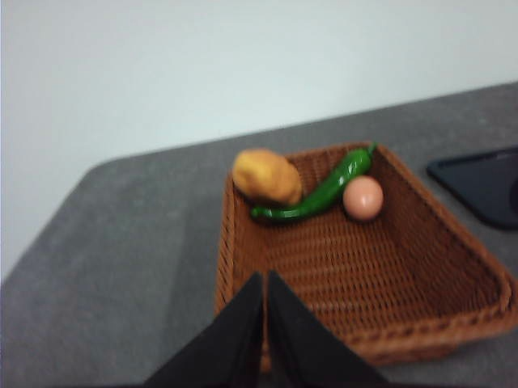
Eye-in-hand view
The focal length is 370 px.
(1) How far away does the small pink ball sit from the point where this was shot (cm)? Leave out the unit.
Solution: 38.3
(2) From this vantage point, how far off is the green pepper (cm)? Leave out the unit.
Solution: 42.1
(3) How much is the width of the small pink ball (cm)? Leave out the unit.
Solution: 4.2
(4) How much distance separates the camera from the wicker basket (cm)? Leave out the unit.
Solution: 32.6
